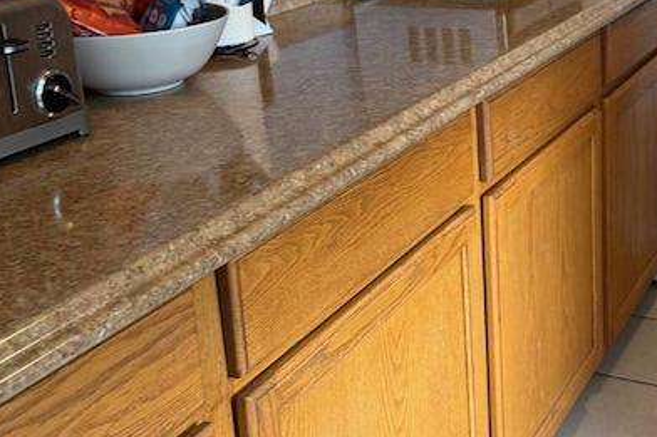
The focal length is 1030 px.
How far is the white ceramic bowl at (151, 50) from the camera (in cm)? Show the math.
Opposite edges: (75, 56), (227, 21)
Physical size ≈ 20.2 cm
Size in pixels = √((227 - 75)² + (56 - 21)²) = 156 px
Distance = focal length × physical size / size in pixels = 1030 × 20.2 / 156 = 133.4 cm
